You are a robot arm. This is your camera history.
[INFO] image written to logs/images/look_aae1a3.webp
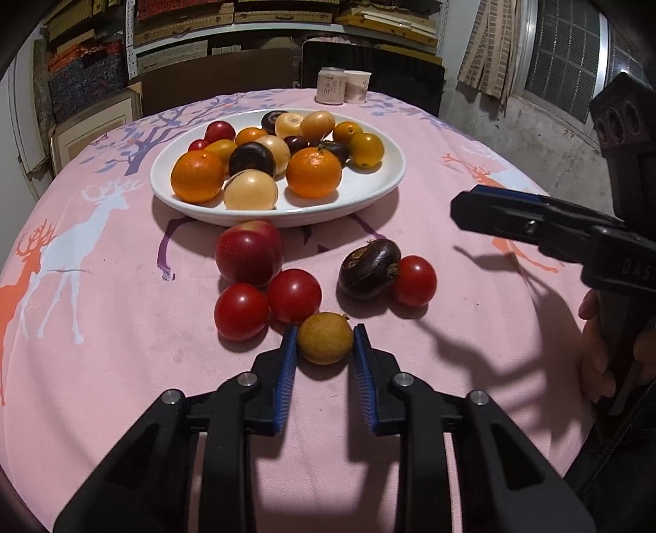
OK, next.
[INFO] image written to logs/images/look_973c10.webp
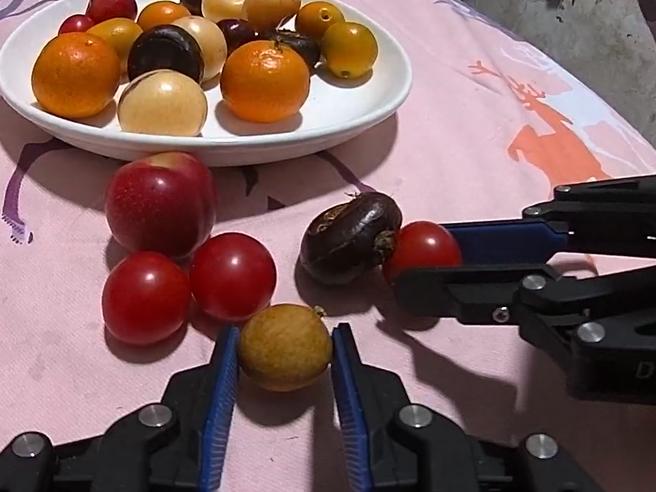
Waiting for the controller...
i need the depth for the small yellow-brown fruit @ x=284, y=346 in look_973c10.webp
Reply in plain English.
The estimated depth of the small yellow-brown fruit @ x=284, y=346 in look_973c10.webp from the camera is 10.9 cm.

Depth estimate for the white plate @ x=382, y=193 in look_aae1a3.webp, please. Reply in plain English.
The depth of the white plate @ x=382, y=193 in look_aae1a3.webp is 17.3 cm.

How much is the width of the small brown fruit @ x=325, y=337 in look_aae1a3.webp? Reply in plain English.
The real width of the small brown fruit @ x=325, y=337 in look_aae1a3.webp is roughly 2.6 cm.

